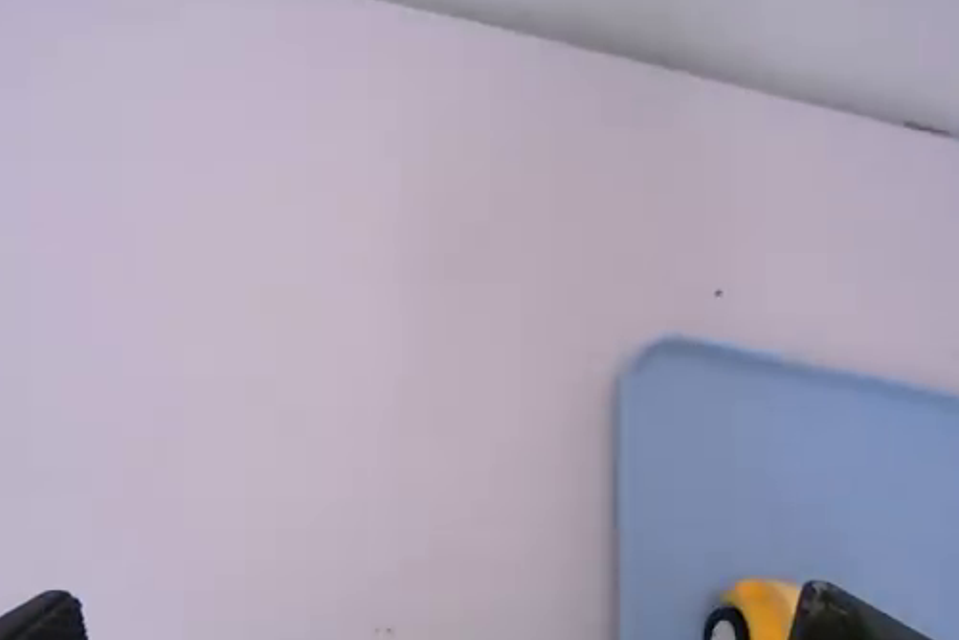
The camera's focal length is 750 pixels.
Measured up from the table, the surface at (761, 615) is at 3.4 centimetres.
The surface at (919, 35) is 4.8 centimetres above the table.
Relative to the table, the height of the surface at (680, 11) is 2.5 centimetres.
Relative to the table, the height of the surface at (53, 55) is 0.0 centimetres.
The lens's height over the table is 29.3 centimetres.
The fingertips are 19.5 centimetres off the table.
